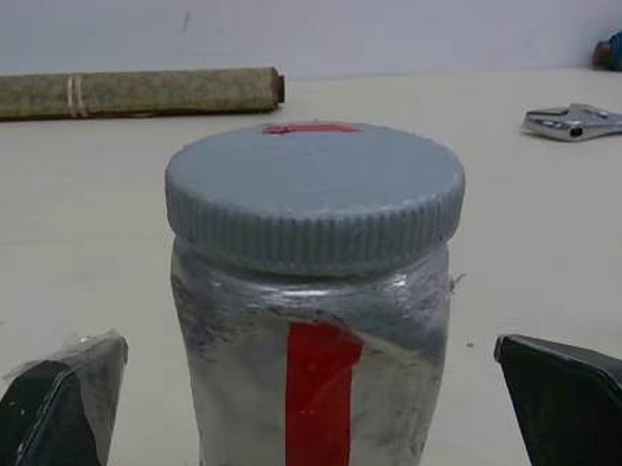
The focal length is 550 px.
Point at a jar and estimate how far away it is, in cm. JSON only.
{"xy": [311, 438], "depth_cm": 8.9}
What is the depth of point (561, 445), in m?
0.079
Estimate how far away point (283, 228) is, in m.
0.071
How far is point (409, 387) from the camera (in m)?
0.089
